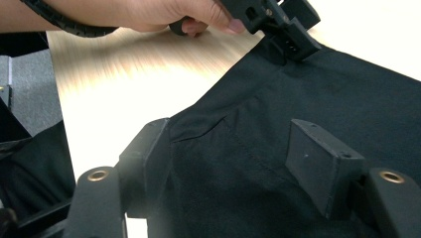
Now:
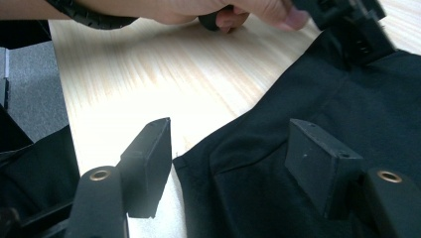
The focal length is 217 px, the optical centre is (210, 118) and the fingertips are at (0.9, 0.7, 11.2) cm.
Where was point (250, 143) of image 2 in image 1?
[198, 121]
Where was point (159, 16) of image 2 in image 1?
[134, 25]
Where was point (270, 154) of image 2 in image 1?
[211, 129]
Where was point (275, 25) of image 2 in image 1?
[222, 30]
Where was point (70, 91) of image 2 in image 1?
[63, 89]
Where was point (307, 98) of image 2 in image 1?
[247, 87]
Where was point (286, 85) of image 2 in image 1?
[231, 77]
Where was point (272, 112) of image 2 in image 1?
[218, 98]
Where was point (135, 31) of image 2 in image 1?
[118, 38]
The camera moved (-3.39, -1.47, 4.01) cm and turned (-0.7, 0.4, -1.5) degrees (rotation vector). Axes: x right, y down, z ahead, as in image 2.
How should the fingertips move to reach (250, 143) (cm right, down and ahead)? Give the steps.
Same point in image 1: (198, 121)
Lens distortion: small
Without the rotation = (198, 121) rotated by (0.7, -0.4, 1.5) degrees = (196, 118)
Disparity in x = 196 - 250 = -54 px
Pixels from centre = 196 - 210 = -14 px
Depth = (focal length · move right - pixels from centre · move ahead) / disparity = (217 · (-3.39) - (-14) · 4.01) / (-54) = (-735.63 - (-56.14)) / (-54) = -679.49 / (-54) = 12.6 cm
Right of the camera = (x - centre x) · depth / focal length = (250 - 210) · 12.6 / 217 = 2.3 cm
Down from the camera = (y - centre y) · depth / focal length = (143 - 118) · 12.6 / 217 = 1.5 cm
From the fingertips = (right, down, depth) - fingertips = (2.3, 1.5, 12.6) - (0.9, 0.7, 11.2) = (1.4, 0.8, 1.4) cm
Between the fingers? maybe
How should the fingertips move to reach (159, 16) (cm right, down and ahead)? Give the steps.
Same point in image 1: (134, 25)
Lens distortion: small
Without the rotation = (134, 25) rotated by (0.7, -0.4, 1.5) degrees = (134, 20)
Disparity in x = 134 - 159 = -25 px
Pixels from centre = 134 - 210 = -76 px
Depth = (focal length · move right - pixels from centre · move ahead) / disparity = (217 · (-3.39) - (-76) · 4.01) / (-25) = (-735.63 - (-304.76)) / (-25) = -430.87 / (-25) = 17.2 cm
Right of the camera = (x - centre x) · depth / focal length = (159 - 210) · 17.2 / 217 = -4.0 cm
Down from the camera = (y - centre y) · depth / focal length = (16 - 118) · 17.2 / 217 = -8.1 cm
From the fingertips = (right, down, depth) - fingertips = (-4.0, -8.1, 17.2) - (0.9, 0.7, 11.2) = (-4.9, -8.8, 6.0) cm
Between the fingers? no
